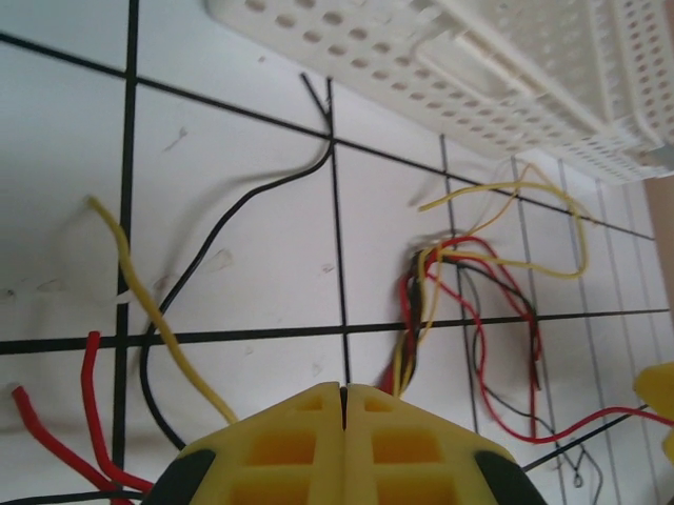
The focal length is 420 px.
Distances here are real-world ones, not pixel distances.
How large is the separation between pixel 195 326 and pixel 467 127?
212 millimetres

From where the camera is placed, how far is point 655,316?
0.528 metres

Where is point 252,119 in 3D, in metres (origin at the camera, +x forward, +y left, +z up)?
(0.192, 0.038, 0.063)

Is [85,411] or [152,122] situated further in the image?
[152,122]

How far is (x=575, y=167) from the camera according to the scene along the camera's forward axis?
439 mm

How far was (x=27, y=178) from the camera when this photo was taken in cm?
13.3

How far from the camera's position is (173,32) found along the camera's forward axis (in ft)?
0.572

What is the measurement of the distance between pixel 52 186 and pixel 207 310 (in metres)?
0.068

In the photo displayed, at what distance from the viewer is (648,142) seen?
0.353m

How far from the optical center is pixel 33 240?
13.1 cm

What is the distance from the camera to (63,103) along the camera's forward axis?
0.470ft

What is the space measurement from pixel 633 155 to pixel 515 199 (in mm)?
150

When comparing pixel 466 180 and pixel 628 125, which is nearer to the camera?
pixel 466 180

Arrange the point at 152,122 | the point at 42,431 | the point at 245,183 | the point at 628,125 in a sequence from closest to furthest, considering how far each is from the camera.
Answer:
the point at 42,431 < the point at 152,122 < the point at 245,183 < the point at 628,125

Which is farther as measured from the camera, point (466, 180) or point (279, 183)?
point (466, 180)

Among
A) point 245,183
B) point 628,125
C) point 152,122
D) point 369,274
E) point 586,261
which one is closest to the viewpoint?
point 152,122

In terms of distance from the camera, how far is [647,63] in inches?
19.25

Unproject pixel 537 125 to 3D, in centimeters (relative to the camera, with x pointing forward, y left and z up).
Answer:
(26.3, -12.9, 8.2)

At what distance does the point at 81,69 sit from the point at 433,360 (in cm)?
21.6

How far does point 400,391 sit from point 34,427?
156 mm

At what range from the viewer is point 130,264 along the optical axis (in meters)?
0.146

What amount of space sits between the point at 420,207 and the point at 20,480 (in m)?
0.220

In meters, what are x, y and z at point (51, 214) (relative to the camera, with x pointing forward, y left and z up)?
(0.135, 0.093, 0.013)
